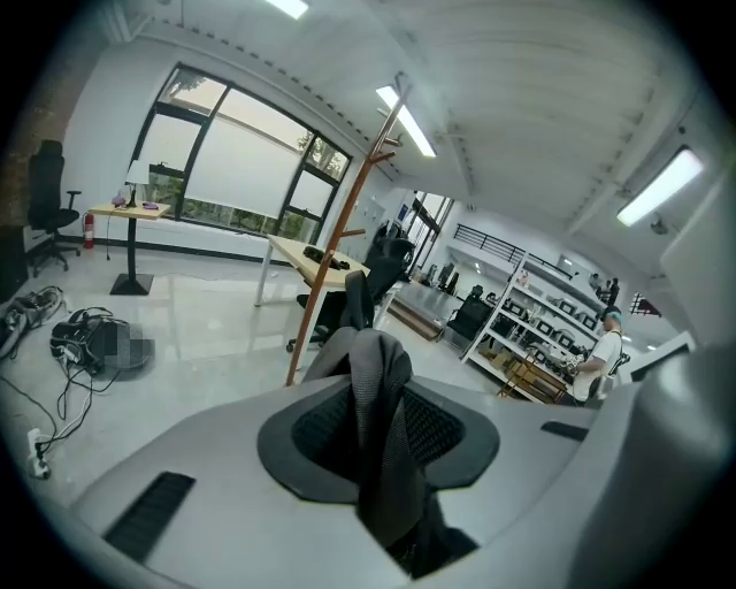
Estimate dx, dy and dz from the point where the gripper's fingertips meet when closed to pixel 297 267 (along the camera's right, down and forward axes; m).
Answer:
(-0.467, -0.209, 0.920)

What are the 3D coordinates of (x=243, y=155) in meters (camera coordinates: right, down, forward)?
(-1.837, -1.972, 1.768)

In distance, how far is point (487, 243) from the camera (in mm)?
4035

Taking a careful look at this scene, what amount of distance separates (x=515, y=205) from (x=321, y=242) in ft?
11.995

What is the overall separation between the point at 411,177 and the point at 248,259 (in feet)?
11.808

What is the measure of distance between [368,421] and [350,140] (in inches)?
144.62

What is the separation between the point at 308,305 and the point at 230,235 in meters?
2.485

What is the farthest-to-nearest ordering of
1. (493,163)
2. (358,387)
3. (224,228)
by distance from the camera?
(224,228), (493,163), (358,387)

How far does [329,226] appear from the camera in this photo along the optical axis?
3286 mm

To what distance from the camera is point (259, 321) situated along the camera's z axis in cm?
136.2

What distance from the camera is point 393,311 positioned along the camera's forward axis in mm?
2972

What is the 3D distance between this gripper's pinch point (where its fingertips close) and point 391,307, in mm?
2987

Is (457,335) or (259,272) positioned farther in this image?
(457,335)

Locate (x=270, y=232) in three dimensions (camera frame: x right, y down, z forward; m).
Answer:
(-1.774, -1.056, 2.745)

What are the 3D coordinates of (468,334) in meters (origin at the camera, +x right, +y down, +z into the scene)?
(1.466, 0.630, 2.351)

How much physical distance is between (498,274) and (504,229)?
1.220 meters

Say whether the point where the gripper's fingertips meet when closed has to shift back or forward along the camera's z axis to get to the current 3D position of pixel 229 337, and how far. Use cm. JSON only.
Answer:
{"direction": "forward", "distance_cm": 94.0}

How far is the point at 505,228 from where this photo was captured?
376.3 centimetres

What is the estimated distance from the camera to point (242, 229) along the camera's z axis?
7.739 ft

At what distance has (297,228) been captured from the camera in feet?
10.033

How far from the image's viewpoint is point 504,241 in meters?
3.816

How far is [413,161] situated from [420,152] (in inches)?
16.35

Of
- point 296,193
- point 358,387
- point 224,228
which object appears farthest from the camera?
point 296,193

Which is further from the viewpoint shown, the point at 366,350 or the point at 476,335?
the point at 476,335

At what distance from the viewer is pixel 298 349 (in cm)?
67.7

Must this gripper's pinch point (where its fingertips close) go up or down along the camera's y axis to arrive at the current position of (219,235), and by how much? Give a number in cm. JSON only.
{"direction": "up", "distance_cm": 85.8}
